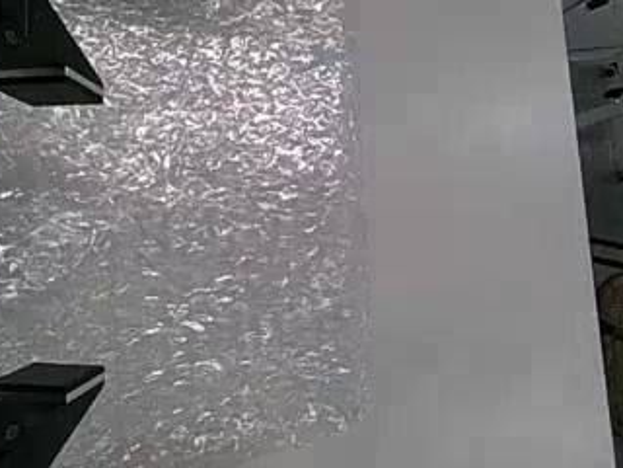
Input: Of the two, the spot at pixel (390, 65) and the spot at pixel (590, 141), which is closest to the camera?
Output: the spot at pixel (390, 65)
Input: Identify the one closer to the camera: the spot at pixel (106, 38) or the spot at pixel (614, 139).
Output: the spot at pixel (106, 38)
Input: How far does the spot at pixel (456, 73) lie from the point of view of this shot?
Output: approximately 33.5 cm
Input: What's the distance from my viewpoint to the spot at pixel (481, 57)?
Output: approximately 34.8 cm
